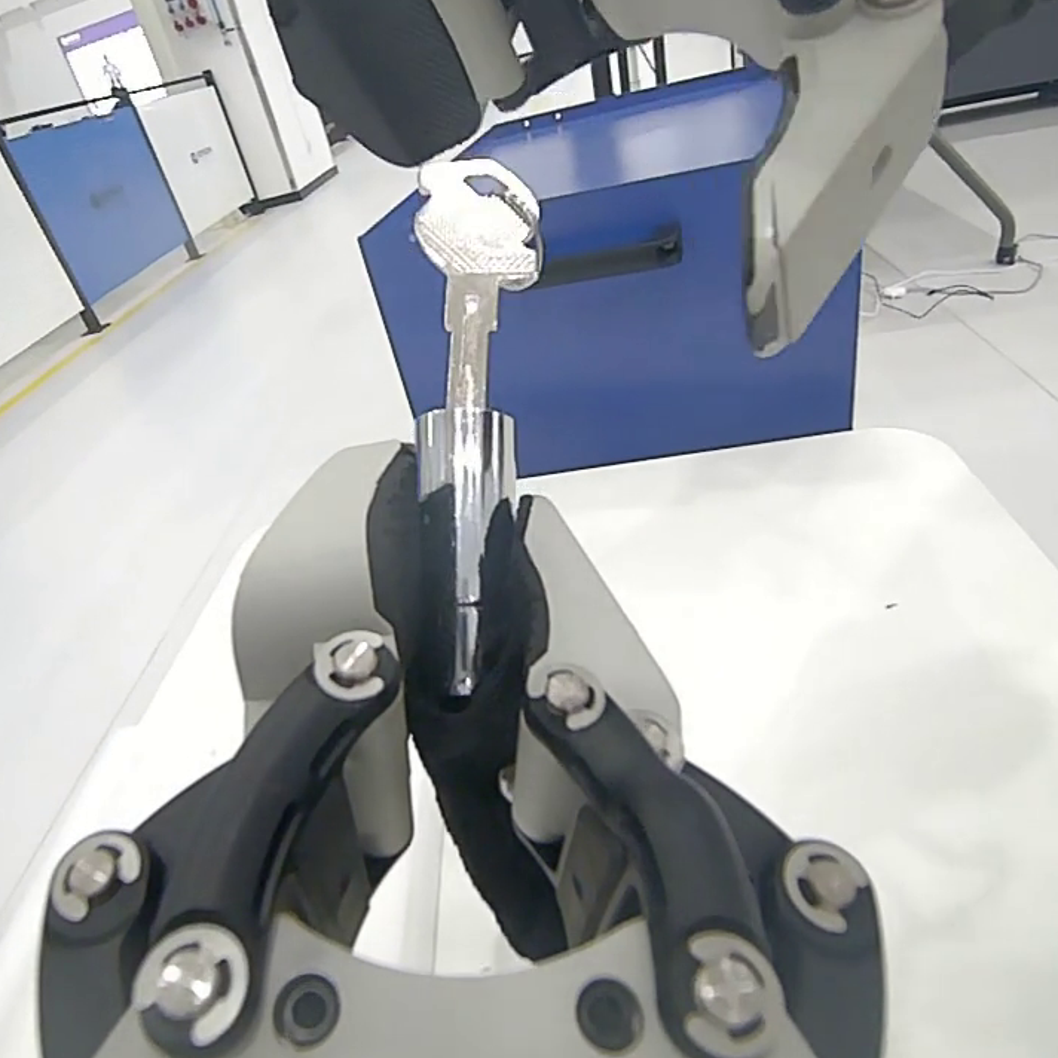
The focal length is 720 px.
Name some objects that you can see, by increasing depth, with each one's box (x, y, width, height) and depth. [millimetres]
- blue barrier panel: [361, 70, 499, 407]; 621 mm
- blue barrier panel: [7, 106, 182, 197]; 4350 mm
- white barrier panel: [137, 88, 116, 147]; 5370 mm

